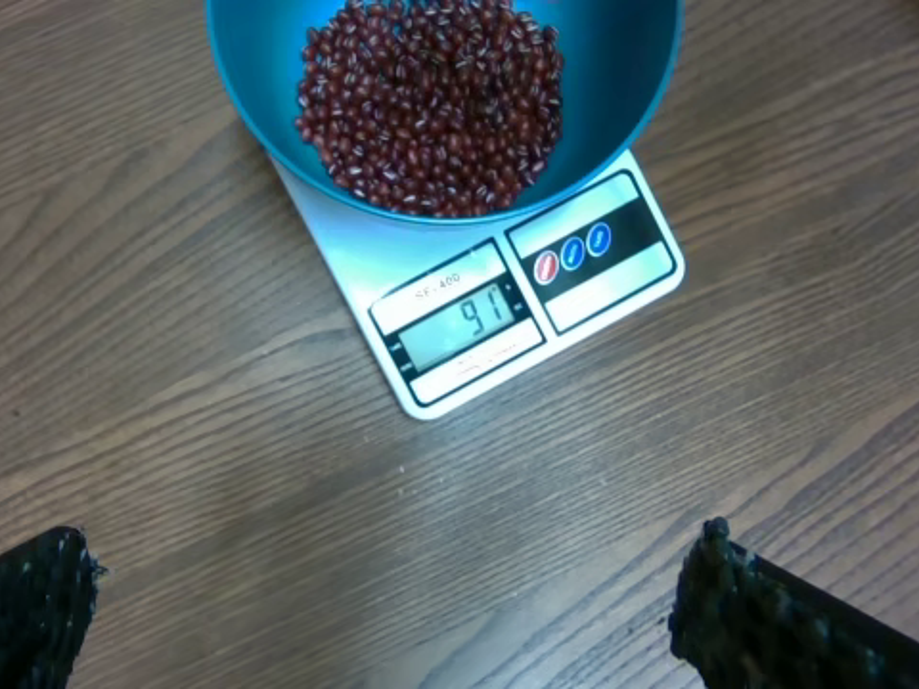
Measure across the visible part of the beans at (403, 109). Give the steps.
Real span ≈ 11.5 cm
Opposite edges: (299, 109), (561, 109)
Apparent span = 561 - 299 = 262 px
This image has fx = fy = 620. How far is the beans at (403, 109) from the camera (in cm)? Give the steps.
Distance = focal length × real span / apparent span = 620 × 11.5 / 262 = 27.2 cm
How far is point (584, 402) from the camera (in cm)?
30.5
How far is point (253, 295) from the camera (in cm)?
30.9
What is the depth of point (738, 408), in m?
0.306
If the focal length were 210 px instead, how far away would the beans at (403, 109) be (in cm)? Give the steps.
Distance = focal length × real span / apparent span = 210 × 11.5 / 262 = 9.2 cm
